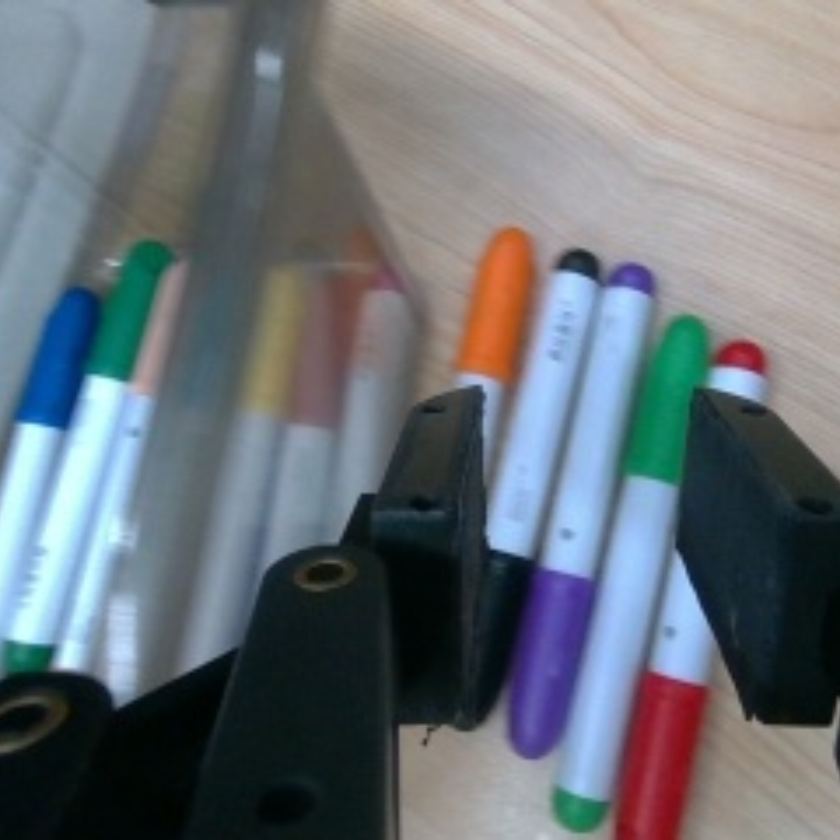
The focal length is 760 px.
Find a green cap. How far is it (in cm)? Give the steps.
Position in the image: (677, 365)
Edges: (649, 479), (687, 315)
Apparent size = √((687 - 649)² + (479 - 315)²) = 168 px
Real size ≈ 4.6 cm
Depth = focal length · real size / apparent size = 760 · 4.6 / 168 = 20.8 cm
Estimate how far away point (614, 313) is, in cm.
21.3
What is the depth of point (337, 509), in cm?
21.2
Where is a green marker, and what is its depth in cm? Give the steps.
Position in the image: (642, 530)
Edges: (604, 568), (659, 579)
Apparent size = √((659 - 604)² + (579 - 568)²) = 56 px
Real size ≈ 1.4 cm
Depth = focal length · real size / apparent size = 760 · 1.4 / 56 = 19.0 cm
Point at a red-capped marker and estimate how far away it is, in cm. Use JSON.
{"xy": [673, 684], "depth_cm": 18.8}
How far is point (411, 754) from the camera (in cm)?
21.0
